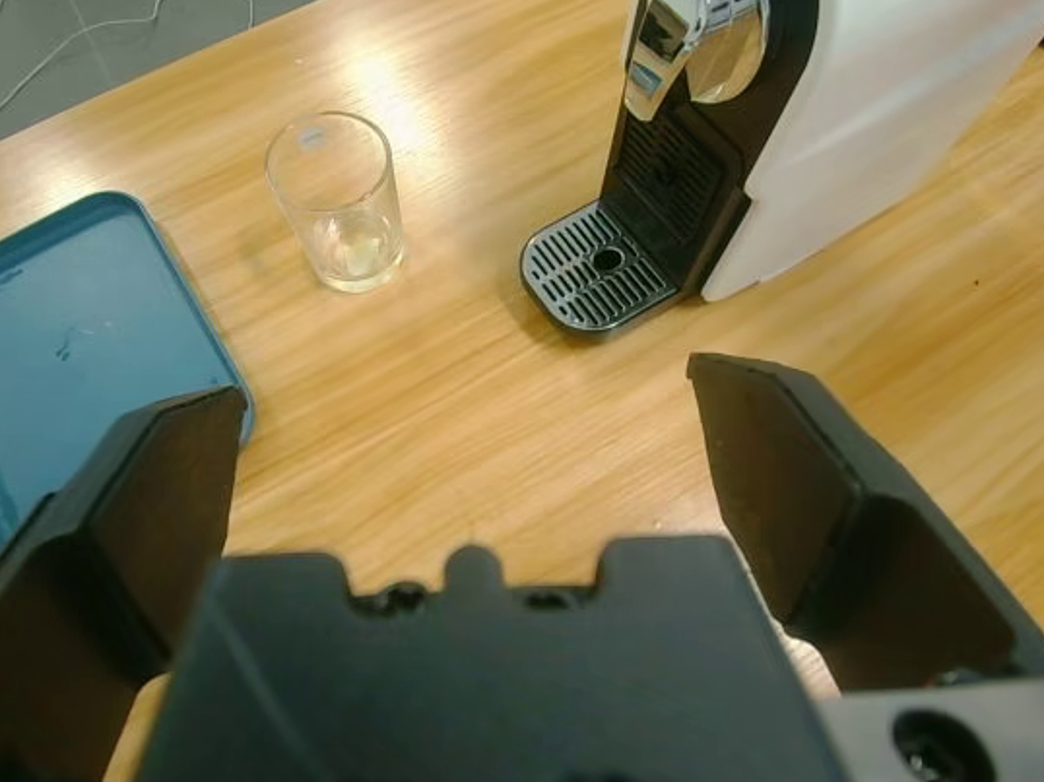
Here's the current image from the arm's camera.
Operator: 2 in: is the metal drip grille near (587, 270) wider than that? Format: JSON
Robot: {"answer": true}
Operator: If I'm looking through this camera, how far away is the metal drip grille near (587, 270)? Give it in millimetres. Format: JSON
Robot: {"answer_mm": 358}
